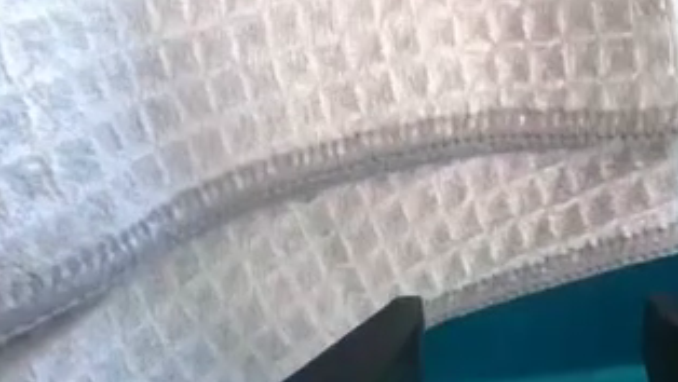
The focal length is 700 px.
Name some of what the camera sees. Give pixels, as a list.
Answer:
- light grey waffle towel (201, 65)

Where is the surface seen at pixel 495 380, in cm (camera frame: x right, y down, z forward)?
(3.6, 4.4, 15.6)

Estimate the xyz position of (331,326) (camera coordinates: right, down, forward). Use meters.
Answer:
(-0.001, 0.029, 0.149)

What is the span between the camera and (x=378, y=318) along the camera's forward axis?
9.6 cm

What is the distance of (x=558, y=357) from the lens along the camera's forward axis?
0.15m

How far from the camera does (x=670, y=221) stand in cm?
12.4

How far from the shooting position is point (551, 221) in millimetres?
133

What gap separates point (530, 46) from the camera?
0.418ft

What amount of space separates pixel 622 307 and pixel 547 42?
0.06 metres

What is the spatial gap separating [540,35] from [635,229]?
41mm

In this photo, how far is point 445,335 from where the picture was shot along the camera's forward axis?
0.509ft

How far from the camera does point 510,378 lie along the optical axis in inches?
6.14

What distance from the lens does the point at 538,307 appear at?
0.497 ft
